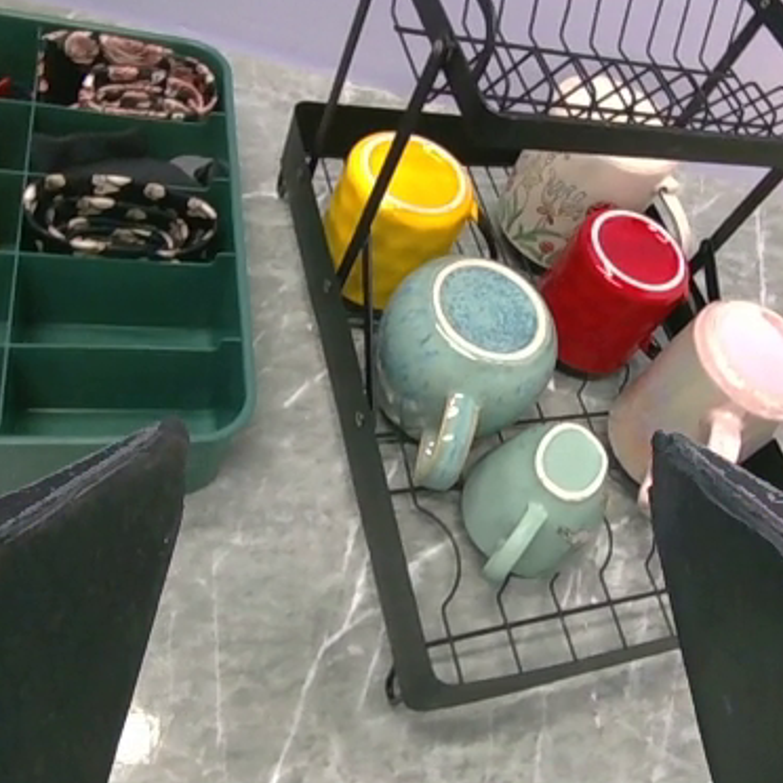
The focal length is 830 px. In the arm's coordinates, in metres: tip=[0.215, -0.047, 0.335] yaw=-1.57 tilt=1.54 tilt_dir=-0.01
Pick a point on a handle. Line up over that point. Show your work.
Handle: pixel (510, 552)
Where the gripper would land: (196, 770)
Offset right in the picture: about 0.142 m
Offset up in the picture: about 0.111 m
Picture right, in the arm's axes = (cos(yaw), sin(yaw)) = (cos(-1.57), sin(-1.57)) = (0.001, -1.000)
Picture up, in the arm's axes = (-sin(yaw), cos(yaw)) = (1.000, 0.001)
Move = offset right * picture right + offset up * picture up = 0.142 * (0.001, -1.000) + 0.111 * (1.000, 0.001) = (0.111, -0.142) m
Target = tip + move = (0.215, -0.047) + (0.111, -0.142) = (0.326, -0.189) m
Length of the move = sqrt(0.111^2 + (-0.142)^2) = 0.180 m
Lined up before the move (within 0.02 m)? 0.180 >= 0.02, so no
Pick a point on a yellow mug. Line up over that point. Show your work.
Yellow mug: pixel (426, 207)
Where the gripper would land: (196, 770)
Offset right in the picture: about 0.066 m
Offset up in the picture: about 0.297 m
Picture right, in the arm's axes = (cos(yaw), sin(yaw)) = (cos(-1.57), sin(-1.57)) = (0.001, -1.000)
Picture up, in the arm's axes = (-sin(yaw), cos(yaw)) = (1.000, 0.001)
Move = offset right * picture right + offset up * picture up = 0.066 * (0.001, -1.000) + 0.297 * (1.000, 0.001) = (0.297, -0.066) m
Target = tip + move = (0.215, -0.047) + (0.297, -0.066) = (0.512, -0.113) m
Length of the move = sqrt(0.297^2 + (-0.066)^2) = 0.304 m
Lined up before the move (within 0.02 m)? 0.304 >= 0.02, so no
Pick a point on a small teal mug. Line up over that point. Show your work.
Small teal mug: pixel (464, 331)
Where the gripper would land: (196, 770)
Offset right in the picture: about 0.091 m
Offset up in the picture: about 0.209 m
Picture right, in the arm's axes = (cos(yaw), sin(yaw)) = (cos(-1.57), sin(-1.57)) = (0.001, -1.000)
Picture up, in the arm's axes = (-sin(yaw), cos(yaw)) = (1.000, 0.001)
Move = offset right * picture right + offset up * picture up = 0.091 * (0.001, -1.000) + 0.209 * (1.000, 0.001) = (0.209, -0.091) m
Target = tip + move = (0.215, -0.047) + (0.209, -0.091) = (0.424, -0.138) m
Length of the move = sqrt(0.209^2 + (-0.091)^2) = 0.228 m
Lined up before the move (within 0.02 m)? 0.228 >= 0.02, so no
